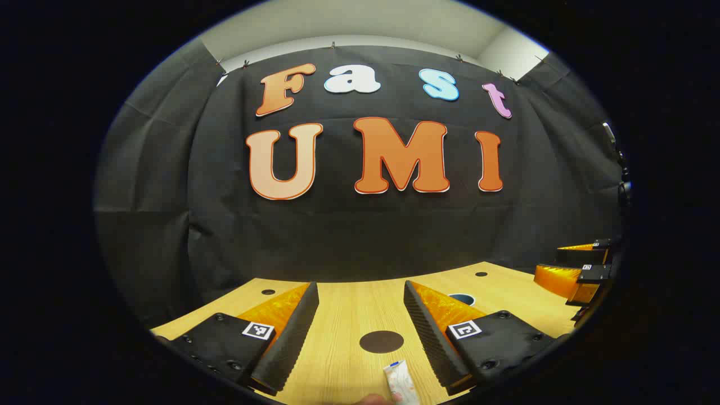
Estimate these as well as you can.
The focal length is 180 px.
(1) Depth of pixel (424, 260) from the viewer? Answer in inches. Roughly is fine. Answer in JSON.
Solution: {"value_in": 28}
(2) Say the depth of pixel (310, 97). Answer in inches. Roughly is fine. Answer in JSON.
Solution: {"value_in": 25}
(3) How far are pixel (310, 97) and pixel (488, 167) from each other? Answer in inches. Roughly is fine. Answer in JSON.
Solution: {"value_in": 35}
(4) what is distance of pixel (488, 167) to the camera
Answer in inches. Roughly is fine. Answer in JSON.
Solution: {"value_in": 27}
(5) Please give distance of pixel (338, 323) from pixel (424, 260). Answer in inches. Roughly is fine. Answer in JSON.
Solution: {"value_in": 19}
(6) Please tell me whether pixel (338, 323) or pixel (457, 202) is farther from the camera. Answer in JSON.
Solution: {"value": "pixel (457, 202)"}
